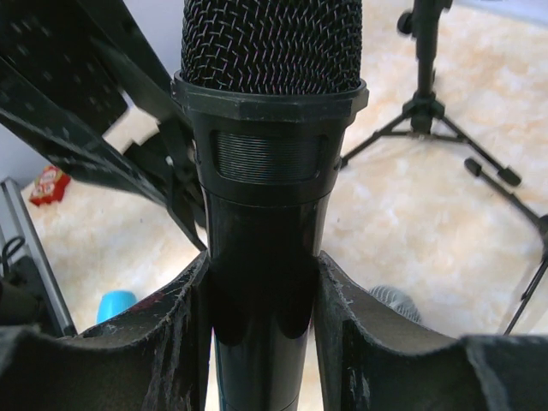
Seen from the camera, the spot at pixel [68, 310] lies further off than the spot at pixel [44, 84] by about 0.272m.
Measured in 3D, the distance from the spot at pixel [68, 310] to the spot at pixel [248, 221] is 0.459m.
The actual distance between the spot at pixel [2, 55] and the spot at pixel [44, 84] is close to 0.023m.
The camera sees the spot at pixel [230, 235] at a depth of 0.104m.
The depth of the spot at pixel [467, 68] is 0.487m.
